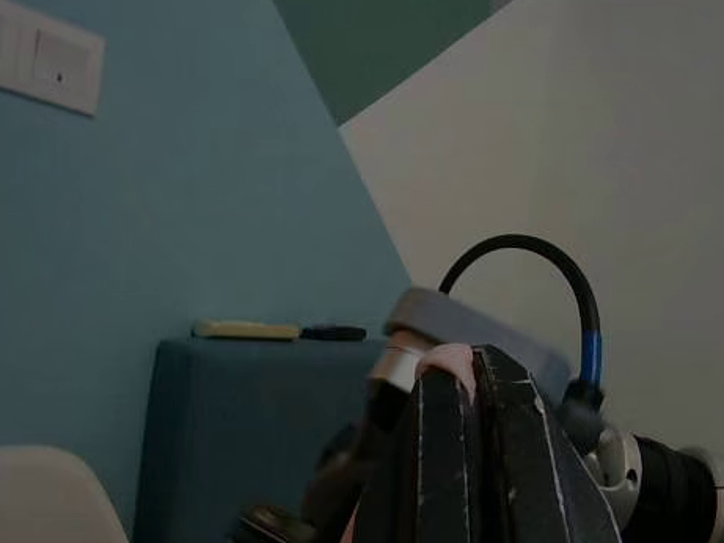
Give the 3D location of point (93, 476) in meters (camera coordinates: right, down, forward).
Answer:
(-0.317, 0.243, 0.772)

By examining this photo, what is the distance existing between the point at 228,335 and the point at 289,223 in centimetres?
18.4

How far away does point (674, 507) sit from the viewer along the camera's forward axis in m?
0.28

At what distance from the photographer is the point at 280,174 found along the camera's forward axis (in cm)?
93.4

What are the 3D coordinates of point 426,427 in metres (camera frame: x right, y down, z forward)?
(0.008, 0.019, 0.077)

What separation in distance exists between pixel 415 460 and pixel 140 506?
84.4 centimetres

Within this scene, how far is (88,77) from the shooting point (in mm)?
760

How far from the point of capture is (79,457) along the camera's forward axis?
0.80 m

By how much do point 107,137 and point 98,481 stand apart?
0.42 meters

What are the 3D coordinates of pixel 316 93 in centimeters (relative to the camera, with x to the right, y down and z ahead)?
(-6.5, -26.1, 96.0)

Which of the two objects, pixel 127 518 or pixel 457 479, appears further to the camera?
pixel 127 518

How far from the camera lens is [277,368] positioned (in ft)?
2.85

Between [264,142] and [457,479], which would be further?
[264,142]

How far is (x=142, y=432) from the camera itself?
83.9 cm

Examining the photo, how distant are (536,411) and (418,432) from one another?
0.02 meters

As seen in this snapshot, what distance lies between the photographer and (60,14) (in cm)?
73.9

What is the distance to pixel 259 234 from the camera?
92.2 cm

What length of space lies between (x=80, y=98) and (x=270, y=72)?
0.853ft

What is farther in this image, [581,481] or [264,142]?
[264,142]

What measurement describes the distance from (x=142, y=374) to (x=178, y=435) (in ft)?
0.33

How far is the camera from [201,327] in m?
0.88
